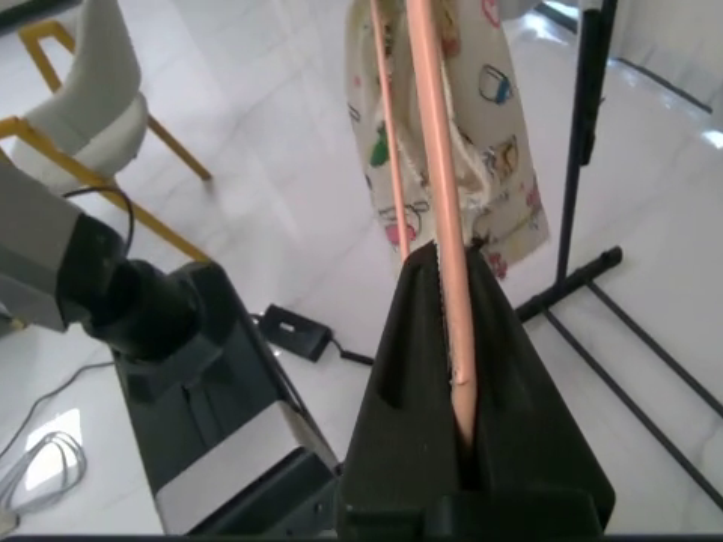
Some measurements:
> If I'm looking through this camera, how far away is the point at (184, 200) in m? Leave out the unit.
1.81
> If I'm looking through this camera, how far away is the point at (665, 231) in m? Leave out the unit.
1.26
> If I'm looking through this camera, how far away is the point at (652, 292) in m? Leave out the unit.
1.17
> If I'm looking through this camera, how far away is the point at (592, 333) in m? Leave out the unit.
1.15
